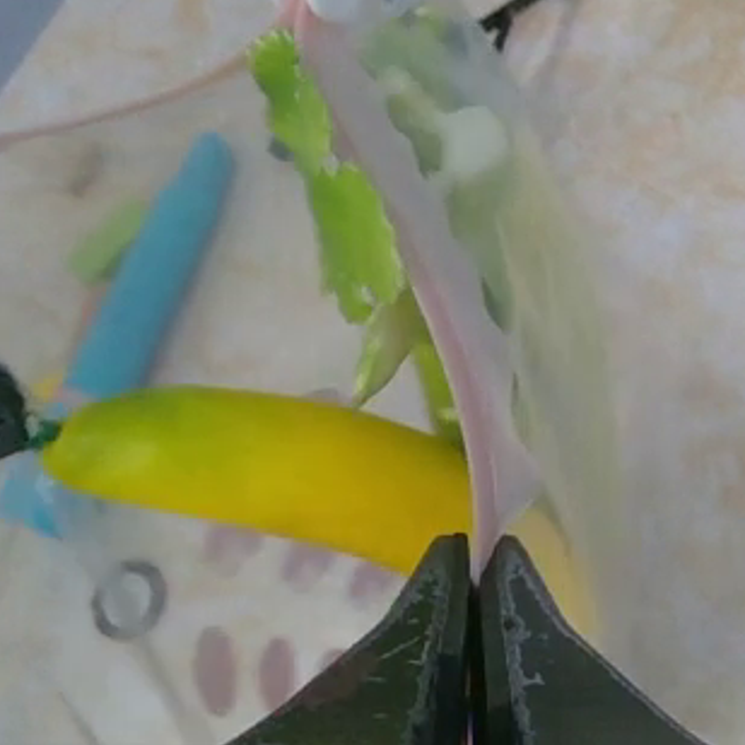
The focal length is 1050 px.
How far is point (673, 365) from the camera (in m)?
0.48
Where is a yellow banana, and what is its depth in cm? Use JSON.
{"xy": [283, 464], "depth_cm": 19.8}
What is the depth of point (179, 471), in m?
0.20
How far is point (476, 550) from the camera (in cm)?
13.2
